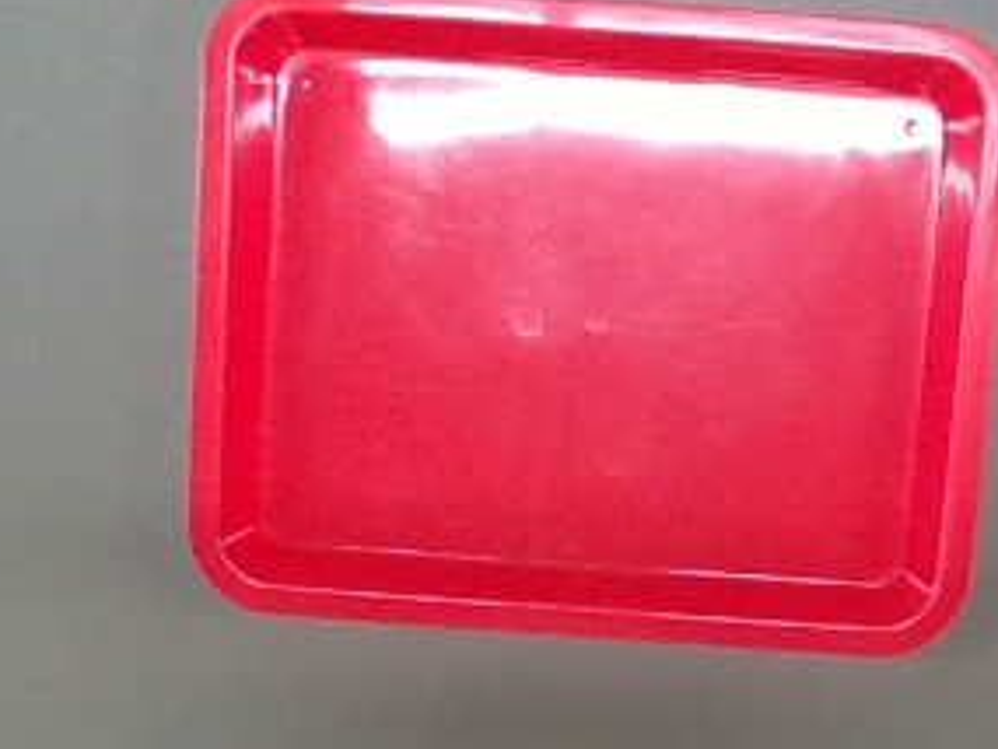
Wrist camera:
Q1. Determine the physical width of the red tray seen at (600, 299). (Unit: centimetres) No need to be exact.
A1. 33cm

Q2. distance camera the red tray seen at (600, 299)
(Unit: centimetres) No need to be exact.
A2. 59cm

